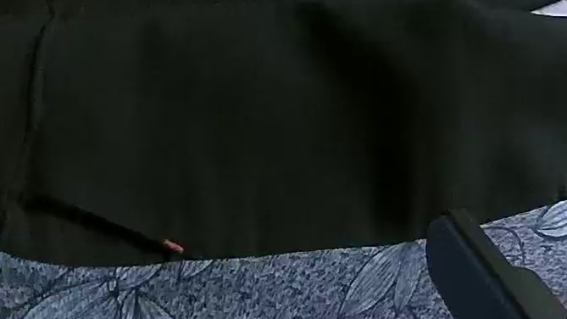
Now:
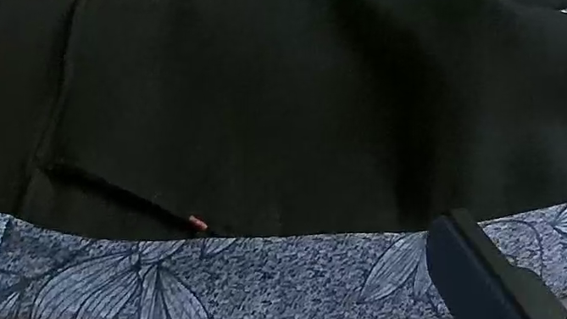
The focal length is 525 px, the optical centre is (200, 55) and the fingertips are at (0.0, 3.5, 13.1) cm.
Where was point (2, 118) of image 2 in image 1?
out of view
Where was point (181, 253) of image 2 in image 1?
[158, 278]
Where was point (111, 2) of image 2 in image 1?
[78, 28]
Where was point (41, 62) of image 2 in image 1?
[14, 89]
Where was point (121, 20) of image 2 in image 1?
[89, 46]
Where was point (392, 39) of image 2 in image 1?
[363, 51]
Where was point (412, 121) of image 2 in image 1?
[386, 133]
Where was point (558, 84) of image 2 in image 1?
[534, 86]
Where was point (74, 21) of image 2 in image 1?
[40, 51]
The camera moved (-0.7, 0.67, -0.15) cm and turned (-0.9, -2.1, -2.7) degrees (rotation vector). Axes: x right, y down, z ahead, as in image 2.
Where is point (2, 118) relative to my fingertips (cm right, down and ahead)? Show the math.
Match in image 1: out of view, so can't triangulate
Depth by eye ≈ 25.4 cm
Right of the camera ≈ -10.2 cm
Down from the camera ≈ 3.2 cm
Offset = (right, down, depth) - fingertips = (-10.2, 3.2, 25.4) - (0.0, 3.5, 13.1) = (-10.2, -0.3, 12.3) cm
Is that point where the fingertips would close? no
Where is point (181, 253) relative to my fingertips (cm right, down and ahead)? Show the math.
Match in image 1: (158, 278)
Lens distortion: too large to triangulate
Depth by eye ≈ 23.9 cm
Right of the camera ≈ -0.9 cm
Down from the camera ≈ 9.5 cm
Offset = (right, down, depth) - fingertips = (-0.9, 9.5, 23.9) - (0.0, 3.5, 13.1) = (-0.9, 6.0, 10.8) cm
Is that point where the fingertips would close? no
